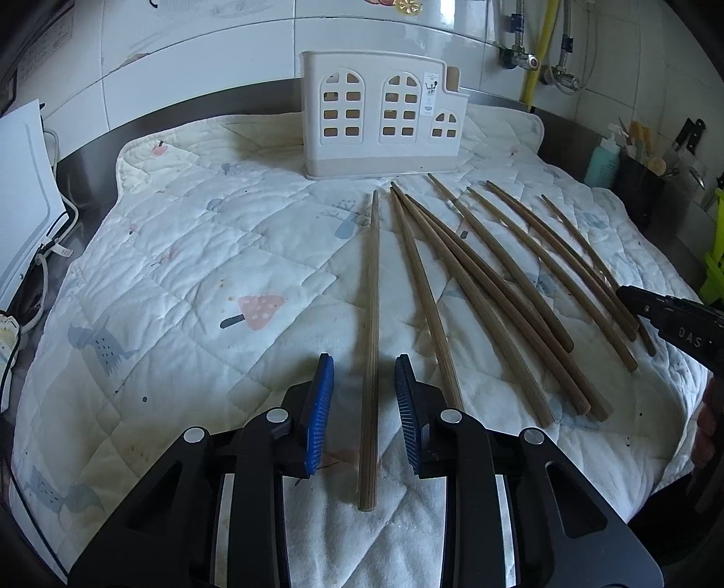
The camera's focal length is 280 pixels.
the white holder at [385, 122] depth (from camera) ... 9.9 in
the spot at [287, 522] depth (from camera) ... 2.9 in
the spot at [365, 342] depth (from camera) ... 5.4 in
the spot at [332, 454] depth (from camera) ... 3.8 in
